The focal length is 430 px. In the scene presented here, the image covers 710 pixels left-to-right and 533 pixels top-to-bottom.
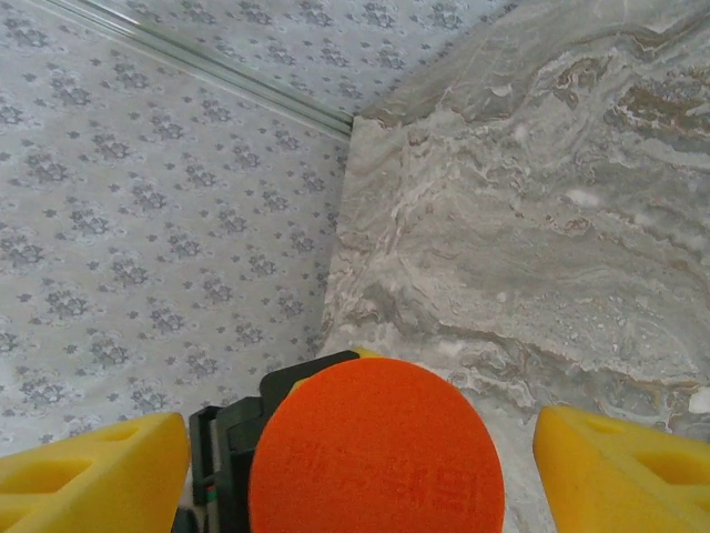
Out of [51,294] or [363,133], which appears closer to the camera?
[51,294]

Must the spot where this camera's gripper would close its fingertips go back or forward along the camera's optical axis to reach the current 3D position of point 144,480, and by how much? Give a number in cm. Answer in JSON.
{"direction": "back", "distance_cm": 1.7}

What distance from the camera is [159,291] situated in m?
0.646

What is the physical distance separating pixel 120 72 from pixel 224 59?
0.518 feet

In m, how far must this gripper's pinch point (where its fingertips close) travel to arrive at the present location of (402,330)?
0.447

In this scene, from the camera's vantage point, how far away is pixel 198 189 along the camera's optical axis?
2.267 feet

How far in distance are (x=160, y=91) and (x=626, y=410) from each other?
724 millimetres

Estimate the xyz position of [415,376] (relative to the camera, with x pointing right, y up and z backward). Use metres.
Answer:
(0.012, -0.023, -0.090)

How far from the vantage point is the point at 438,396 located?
8.8cm

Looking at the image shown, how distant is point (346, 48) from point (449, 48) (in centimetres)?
15.1

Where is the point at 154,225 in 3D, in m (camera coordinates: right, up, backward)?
(-0.305, 0.062, -0.652)

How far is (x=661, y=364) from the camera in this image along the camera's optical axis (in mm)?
294

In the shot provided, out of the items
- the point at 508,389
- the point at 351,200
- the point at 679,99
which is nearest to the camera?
the point at 679,99

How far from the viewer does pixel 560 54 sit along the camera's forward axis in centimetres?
42.6

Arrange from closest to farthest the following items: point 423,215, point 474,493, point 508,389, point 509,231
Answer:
point 474,493, point 508,389, point 509,231, point 423,215

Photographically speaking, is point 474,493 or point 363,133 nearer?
point 474,493

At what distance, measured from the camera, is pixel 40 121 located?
1.920 feet

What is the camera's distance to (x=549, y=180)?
15.88 inches

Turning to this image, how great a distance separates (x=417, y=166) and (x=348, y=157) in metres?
0.213

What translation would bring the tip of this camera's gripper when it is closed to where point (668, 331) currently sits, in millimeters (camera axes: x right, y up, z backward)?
(213, -9, -201)

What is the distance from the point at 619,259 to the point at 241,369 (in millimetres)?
565

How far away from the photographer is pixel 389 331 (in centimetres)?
55.7

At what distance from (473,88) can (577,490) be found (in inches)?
20.78

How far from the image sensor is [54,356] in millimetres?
569

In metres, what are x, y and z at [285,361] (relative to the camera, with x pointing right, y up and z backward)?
(-0.122, -0.162, -0.745)

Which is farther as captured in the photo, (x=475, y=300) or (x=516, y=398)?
(x=475, y=300)

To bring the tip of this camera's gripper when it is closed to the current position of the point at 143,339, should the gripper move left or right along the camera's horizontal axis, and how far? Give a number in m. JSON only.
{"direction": "left", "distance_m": 0.312}
